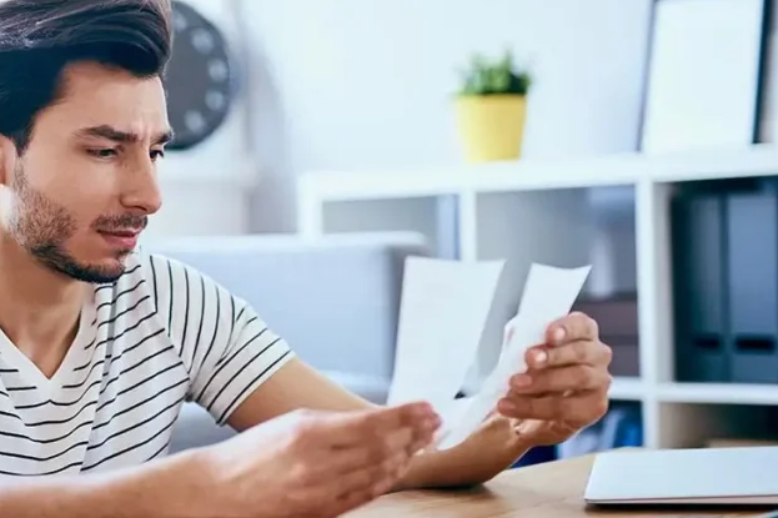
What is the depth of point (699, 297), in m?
2.457
